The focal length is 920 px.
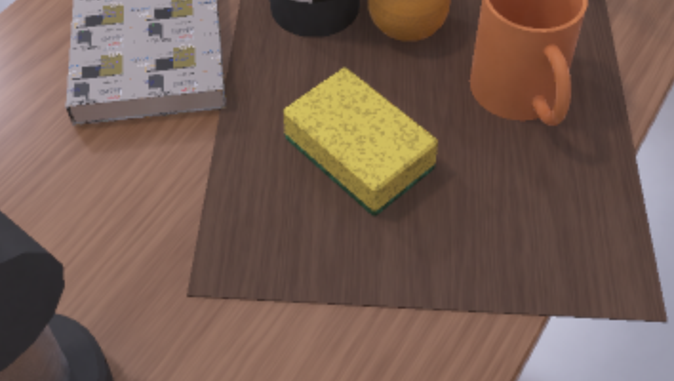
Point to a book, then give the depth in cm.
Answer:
[145,35], 72.0 cm

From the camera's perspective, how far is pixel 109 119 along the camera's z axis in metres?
0.700

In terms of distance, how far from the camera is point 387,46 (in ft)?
2.435

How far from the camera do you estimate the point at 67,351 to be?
558 mm

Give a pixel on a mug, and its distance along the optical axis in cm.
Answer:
(526, 54), 63.8 cm

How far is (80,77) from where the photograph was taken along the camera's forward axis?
695mm

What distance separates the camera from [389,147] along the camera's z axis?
641 mm

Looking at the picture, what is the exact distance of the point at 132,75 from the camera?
696 mm

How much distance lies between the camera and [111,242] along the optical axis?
64.1cm

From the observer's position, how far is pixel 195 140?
2.268 ft
